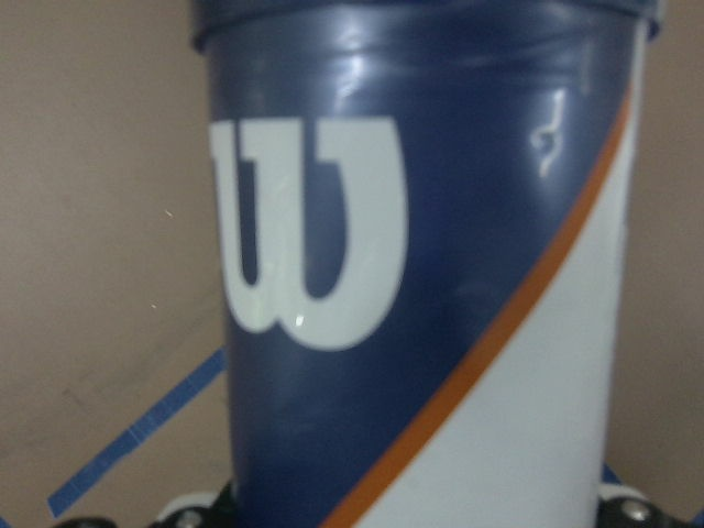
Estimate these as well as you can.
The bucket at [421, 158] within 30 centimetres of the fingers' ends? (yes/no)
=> Yes.
